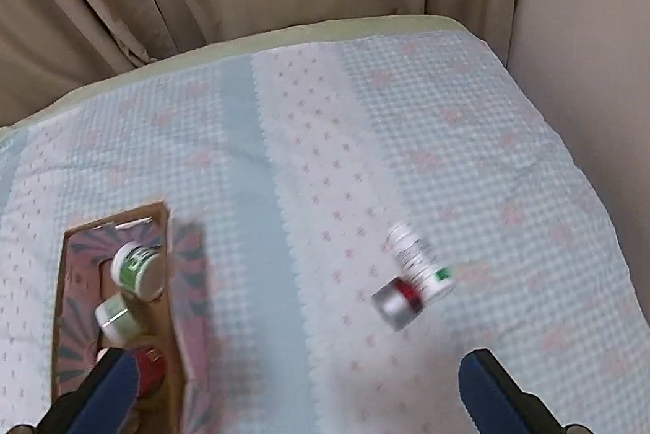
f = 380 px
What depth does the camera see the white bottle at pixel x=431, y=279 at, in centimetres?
Approx. 42.2 cm.
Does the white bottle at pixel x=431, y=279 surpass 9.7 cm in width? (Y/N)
N.
